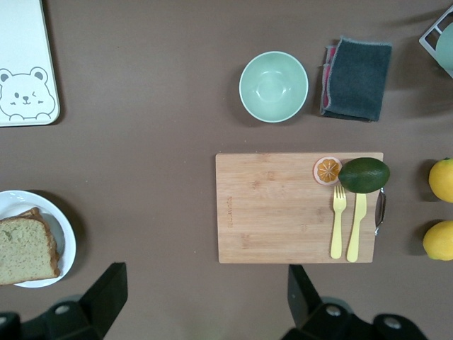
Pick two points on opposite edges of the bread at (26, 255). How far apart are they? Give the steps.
Actual size ≈ 14.1 cm
Opposite edges: (21, 214), (30, 280)
Apparent size = √((30 − 21)² + (280 − 214)²) = 67 px
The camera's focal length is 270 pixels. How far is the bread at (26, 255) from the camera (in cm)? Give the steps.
Depth = focal length × actual size ÷ apparent size = 270 × 14.1 ÷ 67 = 56.8 cm
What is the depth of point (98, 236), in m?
0.609
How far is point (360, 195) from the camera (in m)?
0.550
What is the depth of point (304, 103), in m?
0.535
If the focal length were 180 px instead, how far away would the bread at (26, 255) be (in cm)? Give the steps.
Depth = focal length × actual size ÷ apparent size = 180 × 14.1 ÷ 67 = 37.9 cm
